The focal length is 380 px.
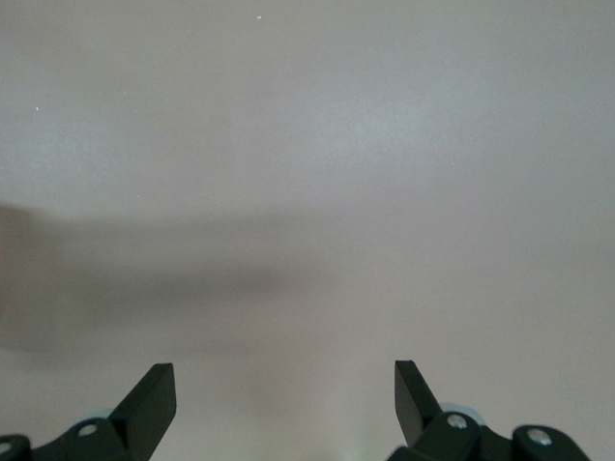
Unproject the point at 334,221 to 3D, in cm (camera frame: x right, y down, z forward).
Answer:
(4.2, -1.4, 59.4)

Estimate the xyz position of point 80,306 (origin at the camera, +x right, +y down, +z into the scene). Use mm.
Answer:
(-383, 129, 629)

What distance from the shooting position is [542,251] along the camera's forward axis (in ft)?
1.941

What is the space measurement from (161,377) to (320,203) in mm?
469

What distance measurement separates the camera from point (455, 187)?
0.581m

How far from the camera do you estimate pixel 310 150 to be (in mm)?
578

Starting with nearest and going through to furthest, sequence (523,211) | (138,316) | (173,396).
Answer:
(173,396) → (523,211) → (138,316)

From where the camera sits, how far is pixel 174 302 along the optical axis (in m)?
0.623

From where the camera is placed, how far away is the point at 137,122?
1.901 ft

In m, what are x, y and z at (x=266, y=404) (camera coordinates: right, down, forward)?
(-0.071, 0.303, 0.647)

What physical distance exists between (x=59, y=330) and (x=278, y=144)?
0.489 metres

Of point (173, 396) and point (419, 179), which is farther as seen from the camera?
point (419, 179)

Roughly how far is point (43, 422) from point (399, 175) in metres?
0.754

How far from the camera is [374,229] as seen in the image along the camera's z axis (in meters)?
0.594

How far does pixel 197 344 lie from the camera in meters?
0.634

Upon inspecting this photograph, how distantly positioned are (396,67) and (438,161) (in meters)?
0.155

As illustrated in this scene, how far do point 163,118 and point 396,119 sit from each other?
0.358 metres

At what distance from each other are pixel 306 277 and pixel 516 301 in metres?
0.347

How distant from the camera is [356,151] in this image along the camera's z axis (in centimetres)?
57.6

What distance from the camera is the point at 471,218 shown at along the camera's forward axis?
587 mm

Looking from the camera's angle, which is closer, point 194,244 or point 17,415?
point 194,244

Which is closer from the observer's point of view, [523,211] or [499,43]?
[499,43]

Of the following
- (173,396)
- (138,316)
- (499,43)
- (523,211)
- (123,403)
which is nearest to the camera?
(123,403)
